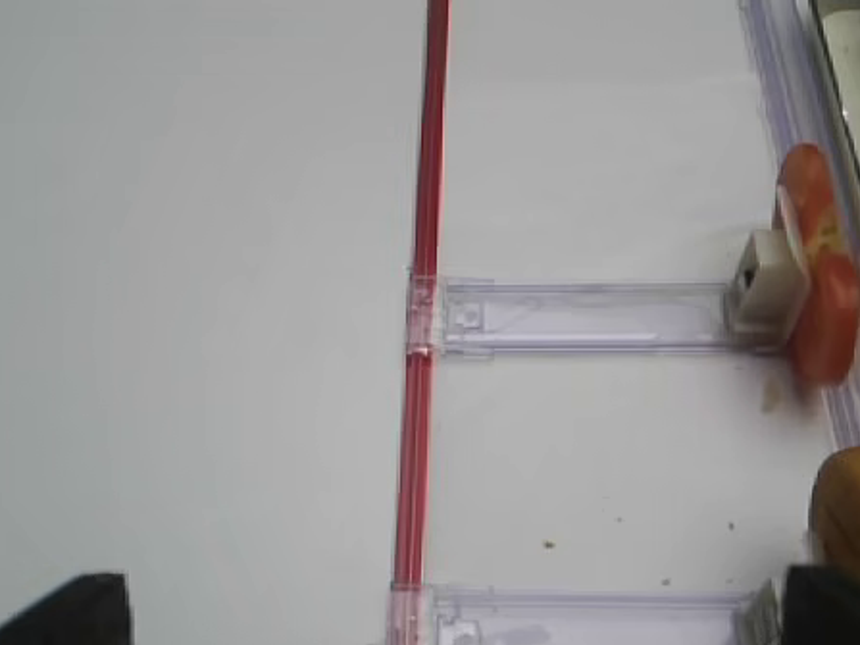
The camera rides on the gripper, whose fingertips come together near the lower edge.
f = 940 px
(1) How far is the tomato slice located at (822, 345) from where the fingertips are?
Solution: It measures 9.8 in.
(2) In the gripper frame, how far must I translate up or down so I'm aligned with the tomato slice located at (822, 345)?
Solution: You'd move 1.0 in down.
